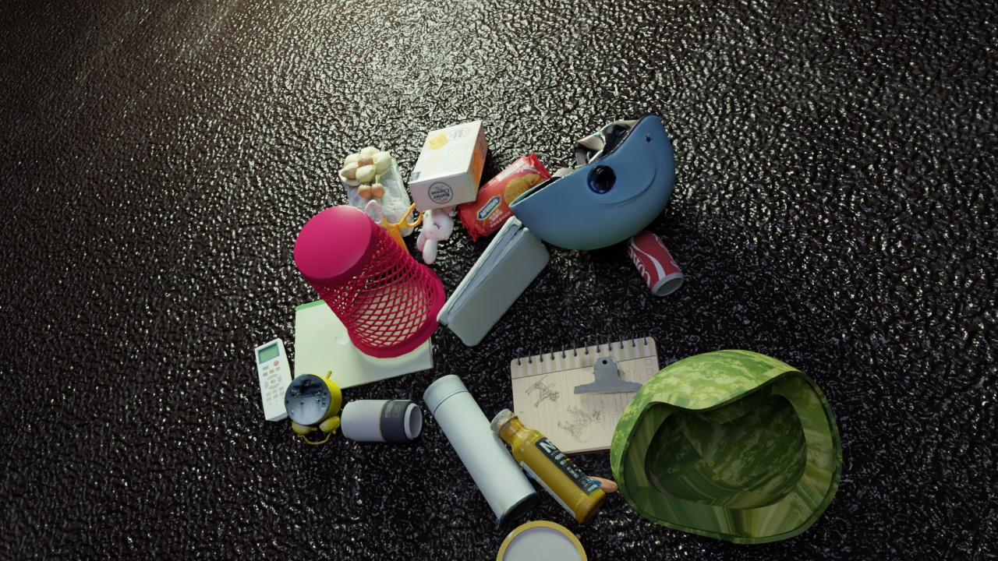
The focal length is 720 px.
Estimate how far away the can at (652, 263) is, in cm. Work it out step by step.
Edges: (637, 234), (673, 292)
True size across the view ≈ 10.5 cm
Size in the image = √((673 - 637)² + (292 - 234)²) = 68 px
Depth = focal length · true size / size in the image = 720 · 10.5 / 68 = 111.2 cm
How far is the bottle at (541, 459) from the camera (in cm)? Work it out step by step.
Edges: (496, 415), (597, 511)
True size across the view ≈ 19.5 cm
Size in the image = √((597 - 496)² + (511 - 415)²) = 139 px
Depth = focal length · true size / size in the image = 720 · 19.5 / 139 = 101.0 cm
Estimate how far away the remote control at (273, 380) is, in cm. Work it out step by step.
Edges: (270, 341), (282, 420)
True size across the view ≈ 13.7 cm
Size in the image = √((282 - 270)² + (420 - 341)²) = 80 px
Depth = focal length · true size / size in the image = 720 · 13.7 / 80 = 123.3 cm
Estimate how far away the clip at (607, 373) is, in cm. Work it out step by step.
Edges: (575, 386), (642, 385)
True size across the view ≈ 9.7 cm
Size in the image = √((642 - 575)² + (386 - 385)²) = 67 px
Depth = focal length · true size / size in the image = 720 · 9.7 / 67 = 104.2 cm
